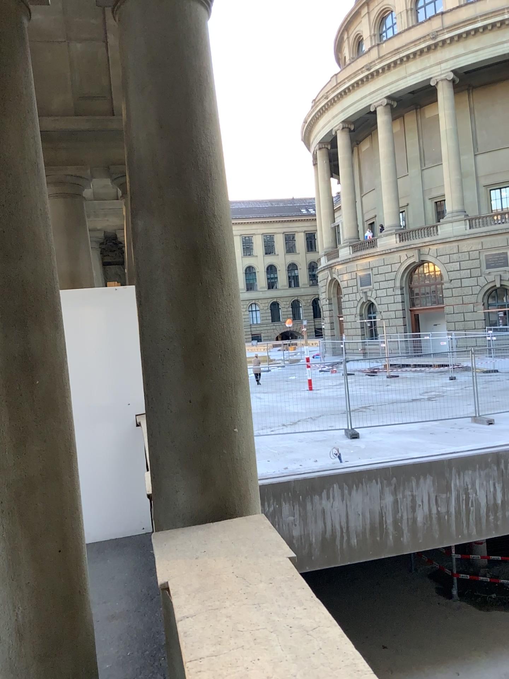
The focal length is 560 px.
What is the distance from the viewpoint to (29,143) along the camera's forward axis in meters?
1.97

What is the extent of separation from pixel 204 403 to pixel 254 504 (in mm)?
438

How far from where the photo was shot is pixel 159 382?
6.69 feet

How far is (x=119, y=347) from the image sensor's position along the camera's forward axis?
4797mm

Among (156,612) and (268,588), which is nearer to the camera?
(268,588)

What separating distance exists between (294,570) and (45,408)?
1.00 metres

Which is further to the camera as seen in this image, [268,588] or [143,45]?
[143,45]

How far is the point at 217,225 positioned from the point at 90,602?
2557 mm

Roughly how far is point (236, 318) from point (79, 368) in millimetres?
3014

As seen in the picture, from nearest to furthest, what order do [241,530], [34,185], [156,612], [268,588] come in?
1. [268,588]
2. [241,530]
3. [34,185]
4. [156,612]

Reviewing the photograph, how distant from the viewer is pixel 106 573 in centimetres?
396

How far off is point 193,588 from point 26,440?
0.82 meters

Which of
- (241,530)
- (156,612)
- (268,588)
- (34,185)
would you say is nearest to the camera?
(268,588)

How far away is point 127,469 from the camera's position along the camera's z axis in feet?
15.6

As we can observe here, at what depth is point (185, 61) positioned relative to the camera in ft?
6.64

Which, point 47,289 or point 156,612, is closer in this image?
point 47,289

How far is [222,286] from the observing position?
208 cm

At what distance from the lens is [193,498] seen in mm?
2014

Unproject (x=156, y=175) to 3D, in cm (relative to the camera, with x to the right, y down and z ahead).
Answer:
(-35, -57, 203)

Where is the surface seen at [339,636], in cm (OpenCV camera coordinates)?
(18, 63, 116)

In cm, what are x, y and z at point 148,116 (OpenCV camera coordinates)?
(-38, -78, 204)

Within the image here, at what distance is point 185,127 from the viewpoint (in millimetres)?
2027

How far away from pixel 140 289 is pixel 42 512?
85cm
